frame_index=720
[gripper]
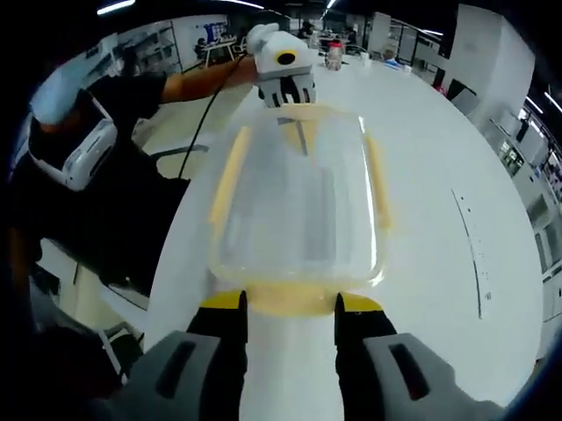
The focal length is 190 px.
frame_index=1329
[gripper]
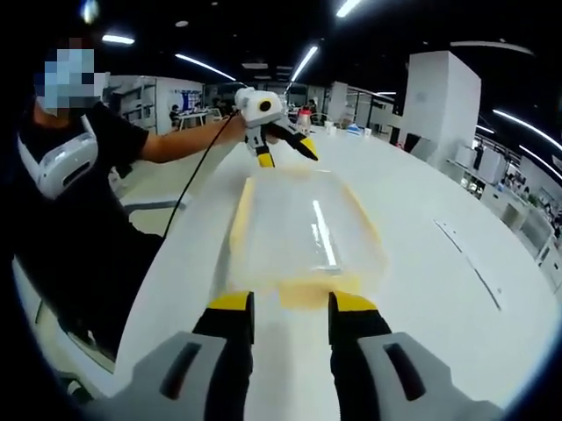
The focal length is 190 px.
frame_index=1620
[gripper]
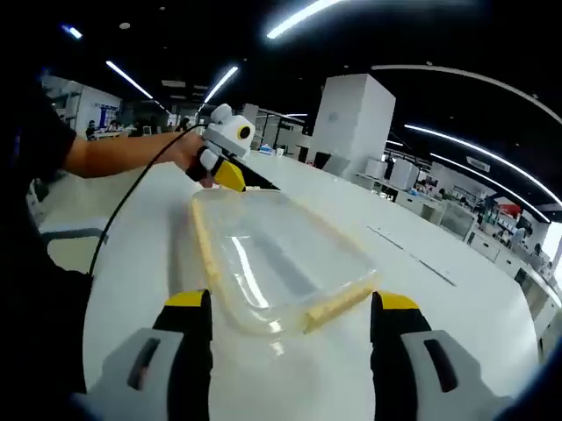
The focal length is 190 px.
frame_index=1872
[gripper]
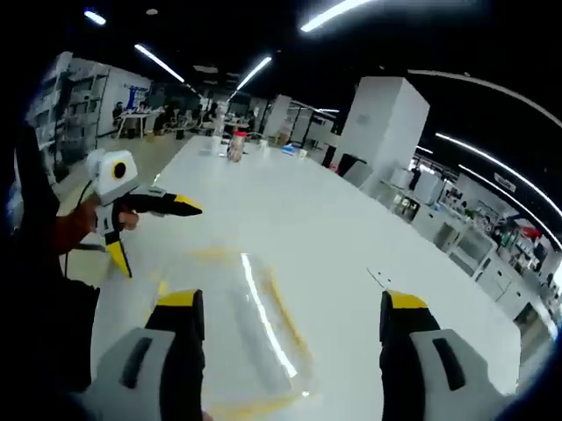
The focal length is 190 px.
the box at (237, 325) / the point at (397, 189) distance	266 cm
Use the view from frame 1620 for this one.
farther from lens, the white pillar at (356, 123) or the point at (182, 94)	the point at (182, 94)
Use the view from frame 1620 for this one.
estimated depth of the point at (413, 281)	27 cm
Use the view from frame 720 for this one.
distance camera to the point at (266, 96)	22 cm
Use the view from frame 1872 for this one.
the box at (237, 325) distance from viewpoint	22 cm
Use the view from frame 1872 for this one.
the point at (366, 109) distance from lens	273 cm
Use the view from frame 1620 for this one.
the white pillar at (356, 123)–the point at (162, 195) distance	304 cm
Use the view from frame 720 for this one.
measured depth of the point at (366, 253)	23 cm
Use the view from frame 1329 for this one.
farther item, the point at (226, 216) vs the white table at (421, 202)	the white table at (421, 202)
